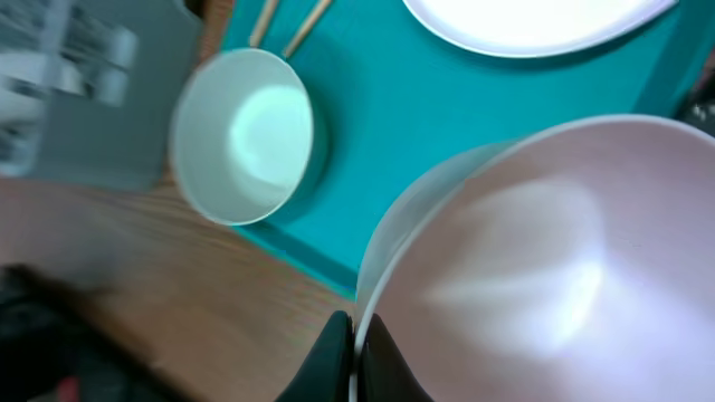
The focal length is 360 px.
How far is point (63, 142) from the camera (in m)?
0.268
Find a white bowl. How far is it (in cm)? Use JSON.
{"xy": [247, 144], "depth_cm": 29.6}
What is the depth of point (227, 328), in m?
0.313
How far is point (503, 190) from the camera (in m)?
0.123
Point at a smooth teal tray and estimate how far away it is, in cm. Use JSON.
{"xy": [420, 99], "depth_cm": 24.7}
